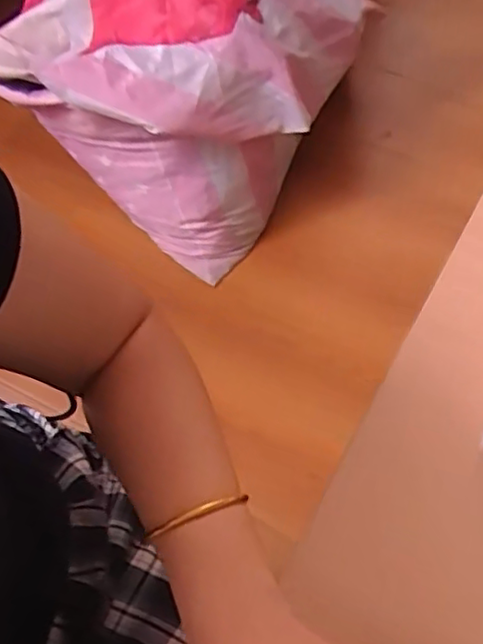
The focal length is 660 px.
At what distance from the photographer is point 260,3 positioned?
1.11 meters

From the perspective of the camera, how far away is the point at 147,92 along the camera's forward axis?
1.10 meters

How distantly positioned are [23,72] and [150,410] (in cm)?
90.0

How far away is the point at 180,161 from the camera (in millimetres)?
1188

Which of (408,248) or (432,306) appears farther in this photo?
(408,248)

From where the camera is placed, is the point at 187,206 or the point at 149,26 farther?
the point at 187,206

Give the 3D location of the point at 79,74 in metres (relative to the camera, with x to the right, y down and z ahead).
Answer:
(-0.252, -0.385, 1.087)

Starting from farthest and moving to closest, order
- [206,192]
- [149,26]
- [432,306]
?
1. [206,192]
2. [149,26]
3. [432,306]

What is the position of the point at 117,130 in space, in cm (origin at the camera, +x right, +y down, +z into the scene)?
(-20.4, -31.6, 114.3)

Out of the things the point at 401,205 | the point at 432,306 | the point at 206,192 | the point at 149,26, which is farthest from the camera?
the point at 401,205

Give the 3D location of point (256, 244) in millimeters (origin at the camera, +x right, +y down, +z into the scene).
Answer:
(31, -150, 1308)

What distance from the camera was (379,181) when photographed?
1.38 meters

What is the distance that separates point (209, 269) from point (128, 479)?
0.93 m

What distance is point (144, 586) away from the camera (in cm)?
51.9

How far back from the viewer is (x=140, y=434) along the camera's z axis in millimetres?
383

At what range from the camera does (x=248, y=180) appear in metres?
1.23

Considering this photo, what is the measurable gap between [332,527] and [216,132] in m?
0.88

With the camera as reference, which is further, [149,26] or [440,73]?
[440,73]

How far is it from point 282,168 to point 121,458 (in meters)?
0.98

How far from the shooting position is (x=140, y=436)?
0.38 m

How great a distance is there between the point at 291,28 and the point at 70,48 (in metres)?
0.36

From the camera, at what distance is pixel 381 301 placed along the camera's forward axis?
1232 mm

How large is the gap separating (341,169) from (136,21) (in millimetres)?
491
